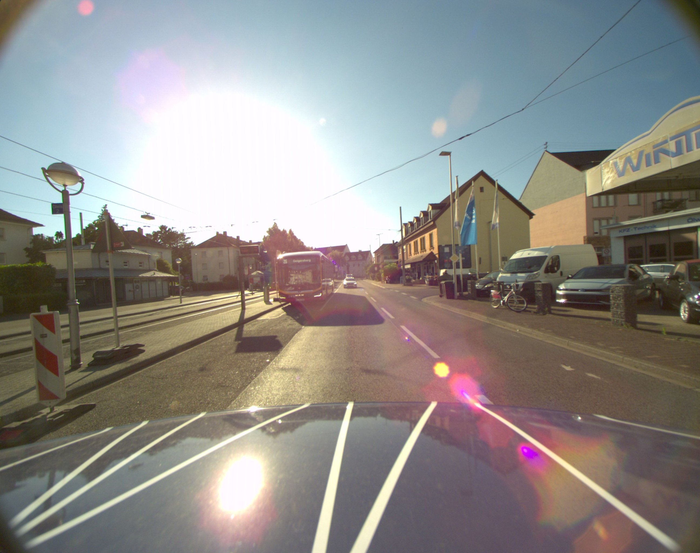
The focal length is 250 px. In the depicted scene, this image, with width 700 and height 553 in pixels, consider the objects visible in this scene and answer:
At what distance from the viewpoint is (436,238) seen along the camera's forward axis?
28.9 m

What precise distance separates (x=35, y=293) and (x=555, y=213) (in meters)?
54.6

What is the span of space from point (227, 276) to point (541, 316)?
60.8 meters

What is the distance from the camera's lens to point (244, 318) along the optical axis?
10477 mm

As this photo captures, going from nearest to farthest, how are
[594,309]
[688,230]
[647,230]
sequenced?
[594,309] < [688,230] < [647,230]

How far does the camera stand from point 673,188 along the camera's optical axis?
7.41 m

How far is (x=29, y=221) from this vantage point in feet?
103

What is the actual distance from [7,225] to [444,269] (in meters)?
52.2

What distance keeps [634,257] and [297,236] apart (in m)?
61.7

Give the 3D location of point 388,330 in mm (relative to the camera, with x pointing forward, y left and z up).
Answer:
(7518, -1140, -1570)

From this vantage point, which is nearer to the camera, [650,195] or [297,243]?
[650,195]

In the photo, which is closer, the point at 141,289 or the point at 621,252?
the point at 621,252

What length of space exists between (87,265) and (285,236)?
121 feet

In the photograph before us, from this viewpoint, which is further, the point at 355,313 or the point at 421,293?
the point at 421,293

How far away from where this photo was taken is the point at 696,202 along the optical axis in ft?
95.8

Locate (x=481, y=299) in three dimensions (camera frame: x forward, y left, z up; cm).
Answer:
(1401, -739, -114)

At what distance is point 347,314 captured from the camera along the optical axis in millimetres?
10882

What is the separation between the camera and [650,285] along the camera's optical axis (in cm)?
902

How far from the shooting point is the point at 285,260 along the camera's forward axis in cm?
1404

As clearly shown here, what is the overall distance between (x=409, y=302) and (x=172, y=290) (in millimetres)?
34814

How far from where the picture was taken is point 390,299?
17254 millimetres

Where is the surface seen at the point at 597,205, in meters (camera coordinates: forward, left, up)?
(29.23, -29.28, 8.71)

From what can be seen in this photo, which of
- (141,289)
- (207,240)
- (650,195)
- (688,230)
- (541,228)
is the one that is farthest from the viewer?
(207,240)
